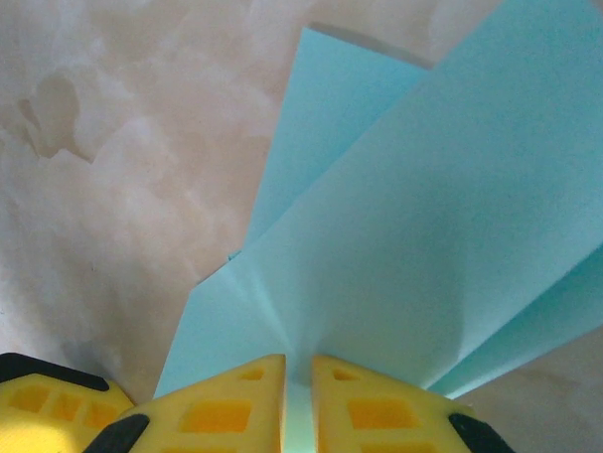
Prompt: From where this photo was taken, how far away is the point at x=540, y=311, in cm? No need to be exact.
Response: 7 centimetres

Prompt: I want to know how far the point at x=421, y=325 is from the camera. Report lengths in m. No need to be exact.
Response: 0.08 metres

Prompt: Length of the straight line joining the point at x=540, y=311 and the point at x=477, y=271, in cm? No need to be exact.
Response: 1 centimetre

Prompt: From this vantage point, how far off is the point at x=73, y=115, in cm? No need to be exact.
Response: 12 centimetres

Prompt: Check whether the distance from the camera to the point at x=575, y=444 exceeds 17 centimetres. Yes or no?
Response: no

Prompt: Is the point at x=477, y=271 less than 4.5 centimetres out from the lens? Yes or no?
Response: no

